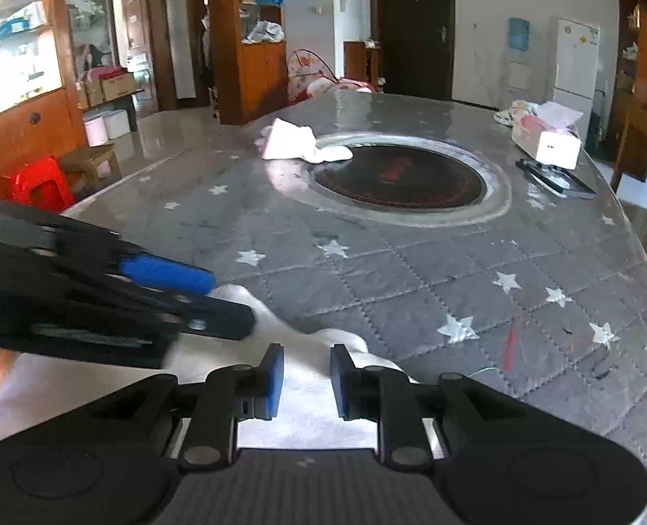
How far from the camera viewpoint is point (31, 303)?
7.5 centimetres

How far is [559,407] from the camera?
0.160 m

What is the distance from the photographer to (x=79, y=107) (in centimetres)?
163.3

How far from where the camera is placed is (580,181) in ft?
1.389

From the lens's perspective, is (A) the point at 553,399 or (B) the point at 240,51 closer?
(A) the point at 553,399

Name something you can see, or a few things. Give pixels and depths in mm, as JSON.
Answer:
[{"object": "grey star-quilted bench", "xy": [449, 271], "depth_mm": 265}, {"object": "white cloth garment", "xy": [306, 408], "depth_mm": 149}]

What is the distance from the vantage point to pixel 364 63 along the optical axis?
3513 millimetres

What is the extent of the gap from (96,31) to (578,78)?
557.5 cm

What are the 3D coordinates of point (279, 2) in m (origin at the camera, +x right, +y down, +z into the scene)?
(-0.428, -2.795, 3.021)

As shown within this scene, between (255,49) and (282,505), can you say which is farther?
(255,49)

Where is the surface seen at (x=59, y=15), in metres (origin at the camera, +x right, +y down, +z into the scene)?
(-1.530, -1.481, 1.242)

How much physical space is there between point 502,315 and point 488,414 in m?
0.180

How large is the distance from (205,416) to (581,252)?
363 millimetres

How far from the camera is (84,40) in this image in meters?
2.959

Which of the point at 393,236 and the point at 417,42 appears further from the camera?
the point at 417,42

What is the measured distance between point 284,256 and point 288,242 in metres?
0.018

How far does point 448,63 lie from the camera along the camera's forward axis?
3604 mm

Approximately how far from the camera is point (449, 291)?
9.70 inches
